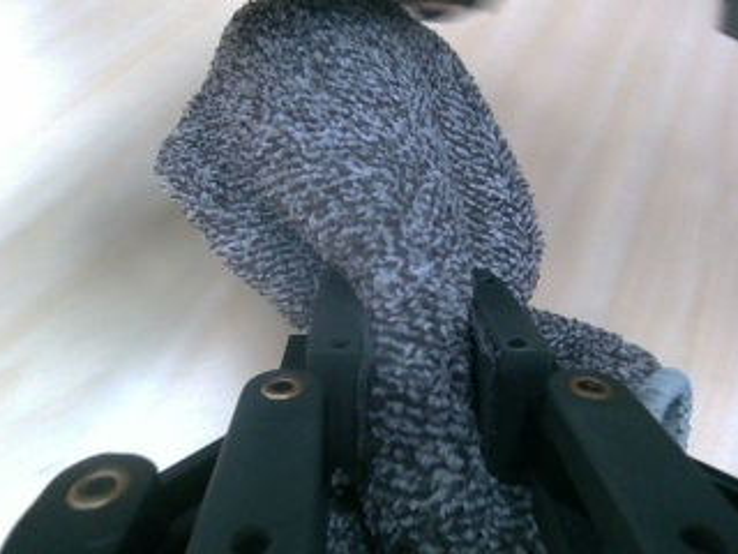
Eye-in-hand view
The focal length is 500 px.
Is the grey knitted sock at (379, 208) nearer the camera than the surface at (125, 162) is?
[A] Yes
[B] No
[A]
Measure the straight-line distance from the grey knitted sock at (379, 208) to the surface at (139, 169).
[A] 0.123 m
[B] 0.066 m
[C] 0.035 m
[A]
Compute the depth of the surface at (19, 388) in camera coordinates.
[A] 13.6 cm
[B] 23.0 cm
[A]
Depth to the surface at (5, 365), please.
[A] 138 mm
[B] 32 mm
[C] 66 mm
[A]
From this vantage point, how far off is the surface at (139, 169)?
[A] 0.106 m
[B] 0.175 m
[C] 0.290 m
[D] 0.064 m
[B]
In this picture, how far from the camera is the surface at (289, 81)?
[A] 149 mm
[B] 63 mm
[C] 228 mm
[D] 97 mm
[D]
